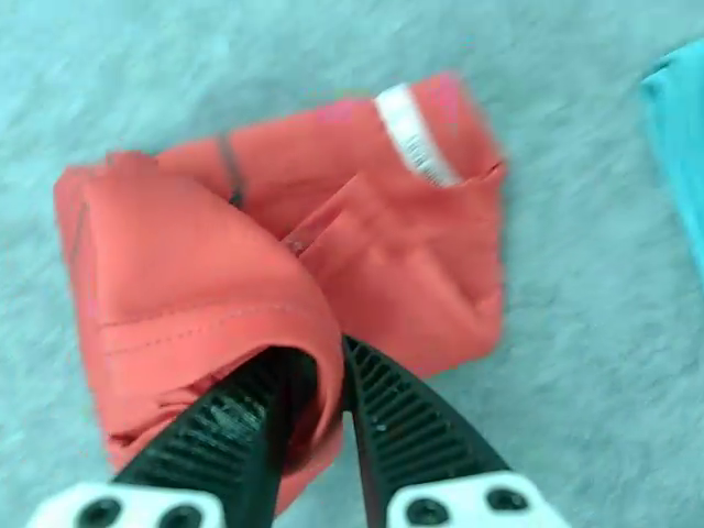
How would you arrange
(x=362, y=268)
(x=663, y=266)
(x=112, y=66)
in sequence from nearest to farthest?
(x=362, y=268) → (x=112, y=66) → (x=663, y=266)

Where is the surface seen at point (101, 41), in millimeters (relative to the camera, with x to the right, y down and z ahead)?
(-104, -95, 218)

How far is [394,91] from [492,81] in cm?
5.2

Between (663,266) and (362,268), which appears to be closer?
(362,268)

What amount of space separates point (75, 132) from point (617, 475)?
30.4 cm

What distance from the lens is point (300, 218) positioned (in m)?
0.198

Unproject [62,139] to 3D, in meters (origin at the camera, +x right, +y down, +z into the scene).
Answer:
(-0.122, -0.053, 0.221)

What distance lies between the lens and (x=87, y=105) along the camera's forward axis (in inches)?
8.67

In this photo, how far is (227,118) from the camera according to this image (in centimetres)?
22.3

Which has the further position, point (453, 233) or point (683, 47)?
point (683, 47)

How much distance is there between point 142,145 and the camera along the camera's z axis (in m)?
0.223

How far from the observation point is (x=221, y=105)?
0.223 metres

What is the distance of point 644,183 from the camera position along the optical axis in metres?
0.238

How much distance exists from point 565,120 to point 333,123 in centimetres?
11.4

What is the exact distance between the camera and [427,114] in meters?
0.209

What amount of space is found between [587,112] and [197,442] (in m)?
0.225

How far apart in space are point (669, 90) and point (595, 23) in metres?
0.045

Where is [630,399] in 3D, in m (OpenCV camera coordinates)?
(0.143, 0.069, 0.247)

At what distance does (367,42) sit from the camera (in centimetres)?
22.5

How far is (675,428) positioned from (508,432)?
8.7 centimetres

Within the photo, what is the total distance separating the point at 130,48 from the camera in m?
0.219

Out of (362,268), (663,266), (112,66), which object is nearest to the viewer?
(362,268)

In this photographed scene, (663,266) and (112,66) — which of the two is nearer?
(112,66)
